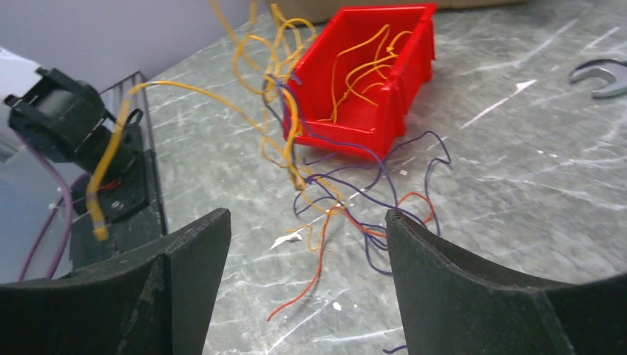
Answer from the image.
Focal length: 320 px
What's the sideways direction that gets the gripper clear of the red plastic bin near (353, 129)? left
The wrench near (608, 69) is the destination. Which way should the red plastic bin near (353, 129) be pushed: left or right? right
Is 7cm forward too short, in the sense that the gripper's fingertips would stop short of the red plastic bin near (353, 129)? Yes.
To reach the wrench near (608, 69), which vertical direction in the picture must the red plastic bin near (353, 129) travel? up
